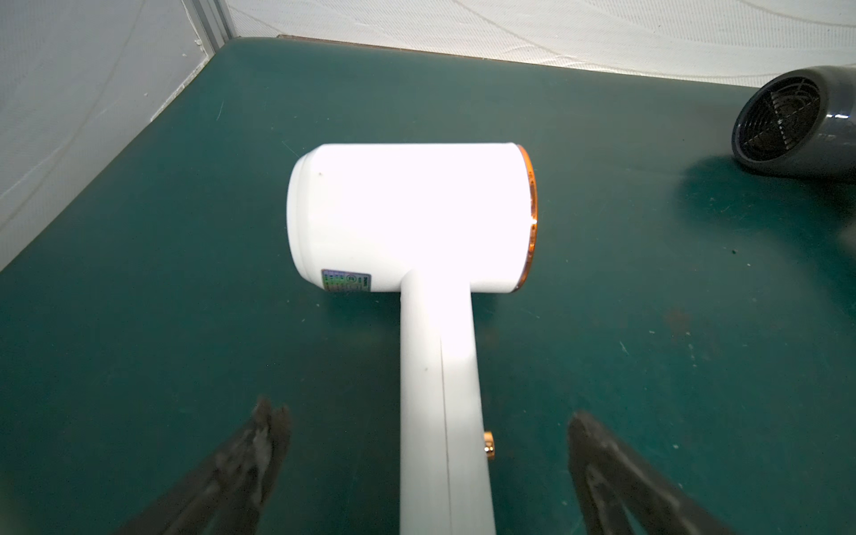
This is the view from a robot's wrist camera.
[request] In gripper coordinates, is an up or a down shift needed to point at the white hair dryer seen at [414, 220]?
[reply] Up.
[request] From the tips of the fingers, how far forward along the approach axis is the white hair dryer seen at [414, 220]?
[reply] 0.059 m.
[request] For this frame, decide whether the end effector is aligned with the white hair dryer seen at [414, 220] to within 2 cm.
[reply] No.
